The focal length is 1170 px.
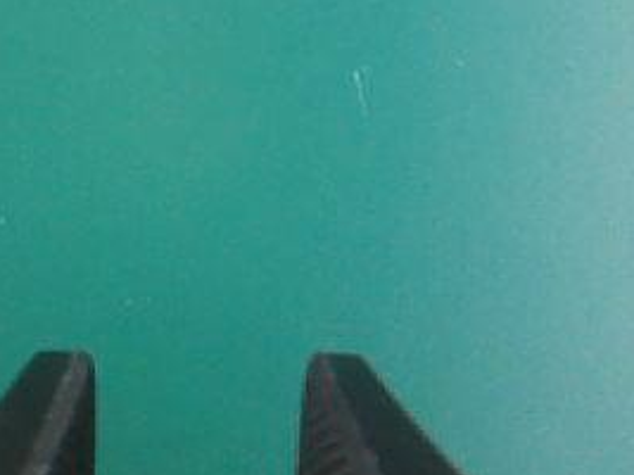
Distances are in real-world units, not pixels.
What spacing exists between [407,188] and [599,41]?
5.4cm

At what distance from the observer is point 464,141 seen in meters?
0.278

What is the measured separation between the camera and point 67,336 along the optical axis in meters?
0.319

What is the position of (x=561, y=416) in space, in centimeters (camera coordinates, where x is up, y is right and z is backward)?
(-3.6, 5.0, -25.6)

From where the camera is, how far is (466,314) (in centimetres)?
26.9

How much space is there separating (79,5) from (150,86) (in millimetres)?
41

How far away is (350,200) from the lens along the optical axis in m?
0.288

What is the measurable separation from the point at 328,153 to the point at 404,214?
0.026m

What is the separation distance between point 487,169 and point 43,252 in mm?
129

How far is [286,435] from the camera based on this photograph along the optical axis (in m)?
0.283

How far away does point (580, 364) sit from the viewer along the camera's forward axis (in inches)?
10.08

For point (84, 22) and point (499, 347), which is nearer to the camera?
point (499, 347)

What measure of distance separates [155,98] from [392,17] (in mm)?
72

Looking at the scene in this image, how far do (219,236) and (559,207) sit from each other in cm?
8.7

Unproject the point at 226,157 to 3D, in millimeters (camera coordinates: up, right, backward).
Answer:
(21, -24, -307)

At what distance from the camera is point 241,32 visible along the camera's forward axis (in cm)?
31.3

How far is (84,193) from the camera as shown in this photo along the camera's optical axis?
12.83 inches

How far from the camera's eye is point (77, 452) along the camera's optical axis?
0.345ft

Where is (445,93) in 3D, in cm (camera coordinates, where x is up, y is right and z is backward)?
(3.4, 3.0, -28.3)
